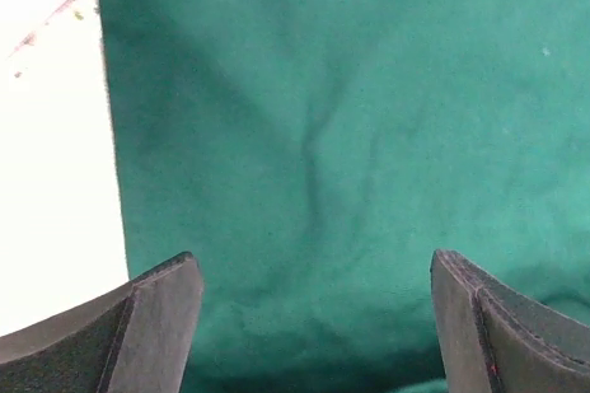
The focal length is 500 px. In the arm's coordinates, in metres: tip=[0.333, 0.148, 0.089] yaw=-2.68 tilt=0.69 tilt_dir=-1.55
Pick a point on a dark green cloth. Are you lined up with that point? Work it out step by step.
Dark green cloth: pixel (364, 79)
Going straight down, the gripper lands at: (268, 204)
Error right in the image ≈ 0.042 m
Error up in the image ≈ 0.051 m
Image right, in the arm's axes = (cos(yaw), sin(yaw)) = (cos(-2.68), sin(-2.68)) = (-0.895, -0.445)
Image up, in the arm's axes = (-sin(yaw), cos(yaw)) = (0.445, -0.895)
Move = error right · image right + error up · image up = 0.042 · (-0.895, -0.445) + 0.051 · (0.445, -0.895) = (-0.015, -0.064) m
Goal = tip + move = (0.333, 0.148) + (-0.015, -0.064) = (0.318, 0.084) m
Distance to move = √((-0.015)² + (-0.064)²) = 0.066 m
Lined up (within 0.02 m)? 0.066 ≥ 0.02, so no
